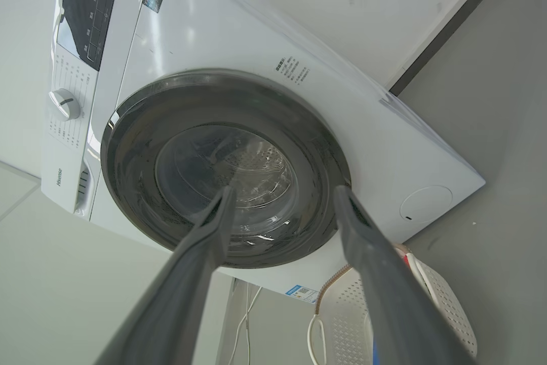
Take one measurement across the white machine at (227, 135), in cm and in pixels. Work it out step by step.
Actual size ≈ 82.0 cm
Edge pixels: (53, 68), (437, 217)
Size in pixels = √((437 - 53)² + (217 - 68)²) = 412 px
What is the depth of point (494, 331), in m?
0.420
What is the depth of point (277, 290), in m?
0.779
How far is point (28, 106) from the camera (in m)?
1.074
